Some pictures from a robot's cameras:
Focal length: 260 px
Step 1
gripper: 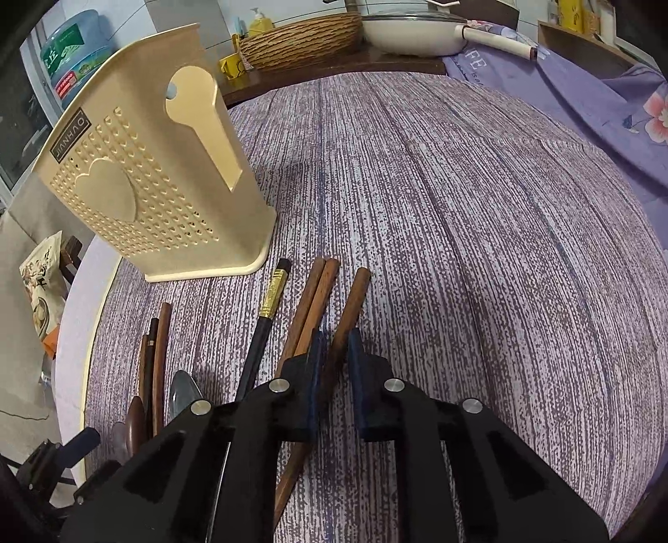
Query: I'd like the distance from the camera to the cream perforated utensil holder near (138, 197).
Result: 10.8 centimeters
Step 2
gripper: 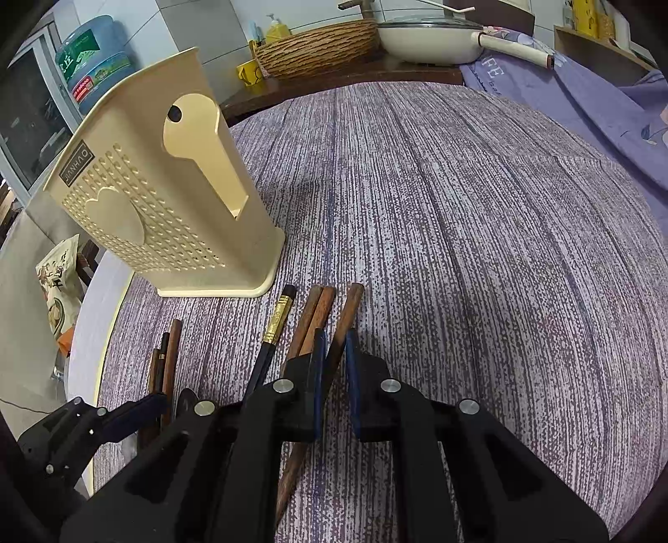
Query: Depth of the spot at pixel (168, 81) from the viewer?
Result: 7.4 centimeters
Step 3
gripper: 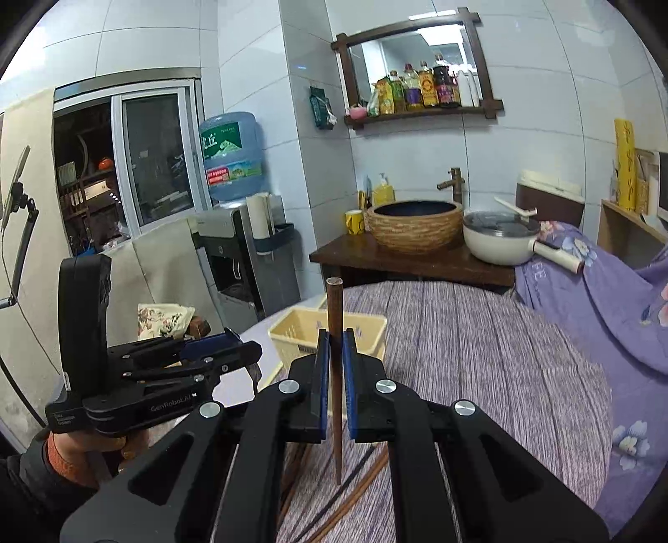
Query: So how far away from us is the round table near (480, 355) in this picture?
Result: 39.9 centimeters
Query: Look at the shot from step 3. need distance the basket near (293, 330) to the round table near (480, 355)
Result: 33.9 centimeters
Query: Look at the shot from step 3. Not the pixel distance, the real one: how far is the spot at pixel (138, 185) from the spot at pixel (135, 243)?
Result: 27.5 centimeters
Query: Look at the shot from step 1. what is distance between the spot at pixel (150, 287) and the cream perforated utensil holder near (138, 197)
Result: 11.5 centimeters
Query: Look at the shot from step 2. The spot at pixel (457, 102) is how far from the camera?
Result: 28.8 centimeters
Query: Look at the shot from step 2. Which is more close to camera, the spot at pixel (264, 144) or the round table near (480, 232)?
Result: the round table near (480, 232)
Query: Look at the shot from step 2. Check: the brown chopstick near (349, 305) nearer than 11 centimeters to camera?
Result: no
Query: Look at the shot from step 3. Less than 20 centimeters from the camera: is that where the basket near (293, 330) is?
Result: no
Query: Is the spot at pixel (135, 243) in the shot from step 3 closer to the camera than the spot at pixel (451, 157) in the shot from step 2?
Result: no
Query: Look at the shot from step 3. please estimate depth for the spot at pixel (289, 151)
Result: 99.8 centimeters
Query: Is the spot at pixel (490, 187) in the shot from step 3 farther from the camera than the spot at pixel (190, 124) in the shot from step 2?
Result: yes
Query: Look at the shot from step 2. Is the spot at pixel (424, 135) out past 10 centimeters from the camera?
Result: yes
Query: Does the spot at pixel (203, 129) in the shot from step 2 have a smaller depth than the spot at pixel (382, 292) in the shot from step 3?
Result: yes
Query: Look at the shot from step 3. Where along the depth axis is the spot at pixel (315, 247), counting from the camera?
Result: 113.7 centimeters
